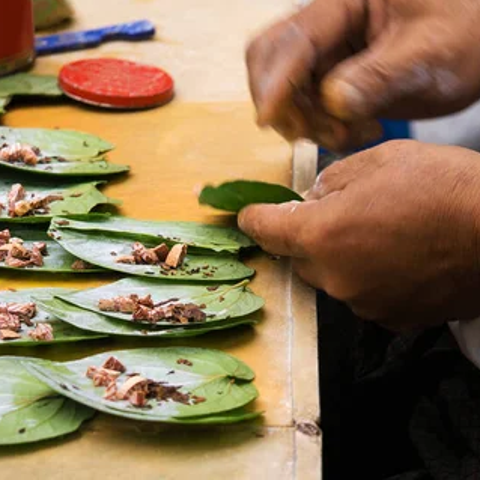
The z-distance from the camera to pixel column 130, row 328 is 0.918 m.
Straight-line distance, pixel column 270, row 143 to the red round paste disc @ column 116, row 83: 0.121 m.
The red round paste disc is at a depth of 1.160 m.
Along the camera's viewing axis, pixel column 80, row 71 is 1.171 m out.
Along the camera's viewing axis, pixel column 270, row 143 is 1.110 m out.
